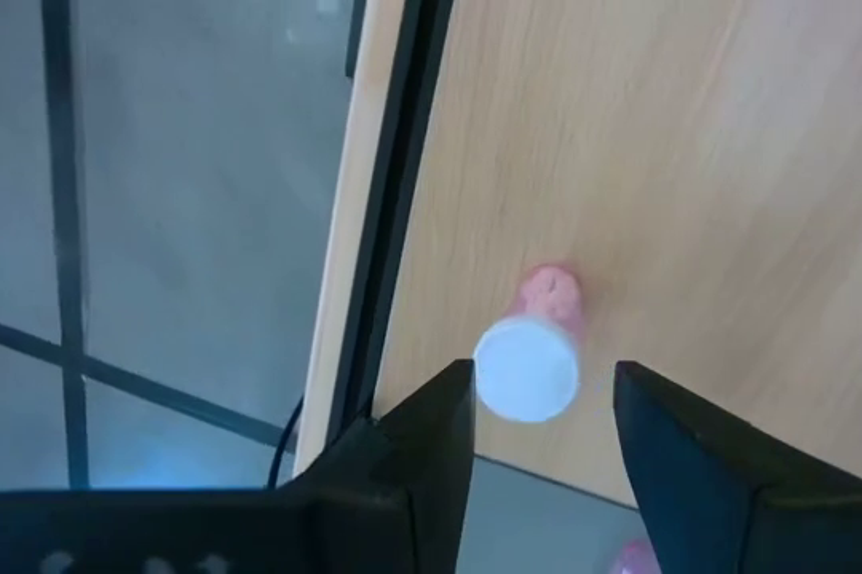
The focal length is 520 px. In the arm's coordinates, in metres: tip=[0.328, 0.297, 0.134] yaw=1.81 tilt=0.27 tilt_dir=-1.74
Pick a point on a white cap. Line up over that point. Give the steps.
White cap: at (524, 353)
Going straight down, the gripper lands at: (554, 363)
Offset right in the image ≈ -0.008 m
Offset up in the image ≈ 0.002 m
Image right, in the arm's axes = (cos(yaw), sin(yaw)) = (cos(1.81), sin(1.81)) = (-0.237, 0.972)
Image up, in the arm's axes = (-sin(yaw), cos(yaw)) = (-0.972, -0.237)
Move = offset right * image right + offset up * image up = -0.008 * (-0.237, 0.972) + 0.002 * (-0.972, -0.237) = (0.000, -0.008) m
New position = tip + move = (0.328, 0.297) + (0.000, -0.008) = (0.328, 0.289) m
Length of the move = sqrt(0.000^2 + (-0.008)^2) = 0.008 m
Lined up already (within 0.02 m)? 0.008 < 0.02, so yes
